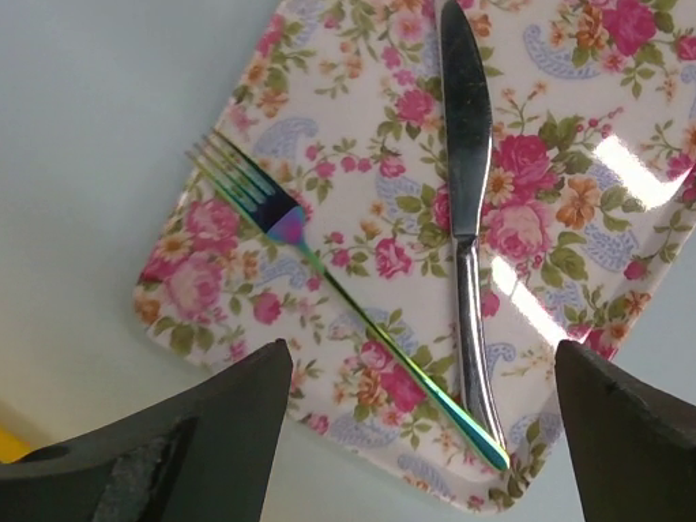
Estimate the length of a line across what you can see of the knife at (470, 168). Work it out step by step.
Real size ≈ 20.6 cm
Edges: (460, 6), (488, 431)
Size in pixels = √((488 - 460)² + (431 - 6)²) = 426 px
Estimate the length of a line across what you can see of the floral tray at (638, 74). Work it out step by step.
Real size ≈ 21.5 cm
Edges: (265, 32), (673, 260)
Size in pixels = √((673 - 265)² + (260 - 32)²) = 467 px
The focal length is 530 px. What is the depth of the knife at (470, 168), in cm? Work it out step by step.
Distance from the camera = focal length · real size / size in pixels = 530 · 20.6 / 426 = 25.6 cm
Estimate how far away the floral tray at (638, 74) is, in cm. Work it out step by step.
Distance from the camera = focal length · real size / size in pixels = 530 · 21.5 / 467 = 24.4 cm
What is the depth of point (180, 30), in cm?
24.7
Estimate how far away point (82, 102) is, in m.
0.25
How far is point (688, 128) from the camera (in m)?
0.26
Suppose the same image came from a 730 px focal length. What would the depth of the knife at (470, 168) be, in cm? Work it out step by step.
Distance from the camera = focal length · real size / size in pixels = 730 · 20.6 / 426 = 35.3 cm
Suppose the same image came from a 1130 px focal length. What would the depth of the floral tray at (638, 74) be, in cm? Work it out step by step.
Distance from the camera = focal length · real size / size in pixels = 1130 · 21.5 / 467 = 52.0 cm
